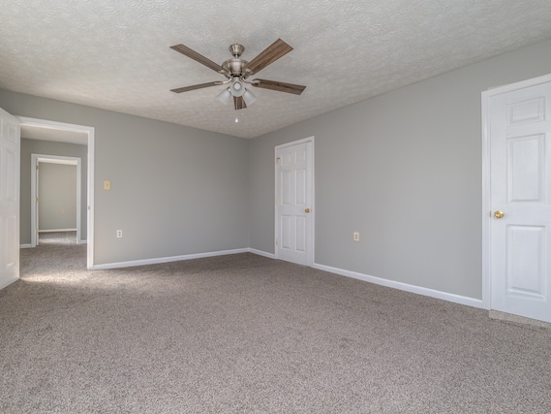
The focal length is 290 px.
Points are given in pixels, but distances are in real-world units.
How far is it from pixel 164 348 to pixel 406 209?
2.83m

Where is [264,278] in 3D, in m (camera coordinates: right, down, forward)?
(-0.14, 0.97, 3.87)

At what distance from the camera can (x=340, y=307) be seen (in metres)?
2.75

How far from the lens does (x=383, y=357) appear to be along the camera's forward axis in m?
1.83

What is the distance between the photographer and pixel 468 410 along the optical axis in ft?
4.39

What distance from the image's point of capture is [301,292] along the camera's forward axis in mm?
3263

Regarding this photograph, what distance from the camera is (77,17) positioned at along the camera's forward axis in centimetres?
224

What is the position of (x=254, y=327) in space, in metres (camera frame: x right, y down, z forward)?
(-0.17, 0.97, 2.32)

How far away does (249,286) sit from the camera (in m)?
3.50

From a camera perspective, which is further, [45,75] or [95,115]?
[95,115]

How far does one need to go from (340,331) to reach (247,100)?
2.25 m

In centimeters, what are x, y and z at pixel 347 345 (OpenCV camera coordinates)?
(51, 98, 199)

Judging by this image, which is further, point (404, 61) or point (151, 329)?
point (404, 61)

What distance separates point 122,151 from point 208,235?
2.03m

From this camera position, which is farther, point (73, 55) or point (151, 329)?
point (73, 55)

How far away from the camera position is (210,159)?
18.1 feet

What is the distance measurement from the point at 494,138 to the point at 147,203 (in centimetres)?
477

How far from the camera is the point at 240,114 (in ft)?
14.5

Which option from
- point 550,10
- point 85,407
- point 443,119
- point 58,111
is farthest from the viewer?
point 58,111

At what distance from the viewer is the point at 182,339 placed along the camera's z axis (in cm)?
212

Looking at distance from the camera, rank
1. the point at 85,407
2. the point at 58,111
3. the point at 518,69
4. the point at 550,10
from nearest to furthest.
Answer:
the point at 85,407 → the point at 550,10 → the point at 518,69 → the point at 58,111

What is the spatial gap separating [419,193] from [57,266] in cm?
537

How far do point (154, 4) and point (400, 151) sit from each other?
2808mm
